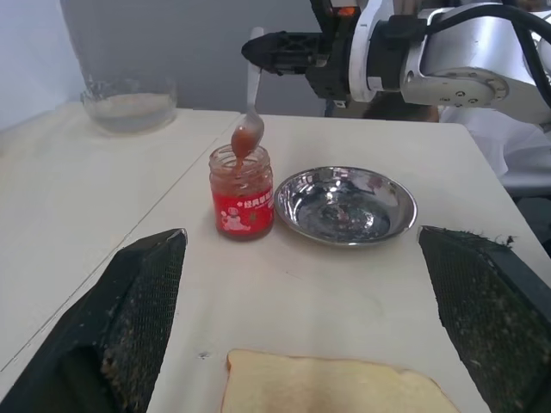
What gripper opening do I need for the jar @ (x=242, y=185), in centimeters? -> around 5.4 cm
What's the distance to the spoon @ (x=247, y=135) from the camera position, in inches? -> around 10.9 in
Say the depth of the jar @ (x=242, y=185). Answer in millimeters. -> around 293 mm
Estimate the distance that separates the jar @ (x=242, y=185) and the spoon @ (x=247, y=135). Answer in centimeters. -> around 4.3 cm
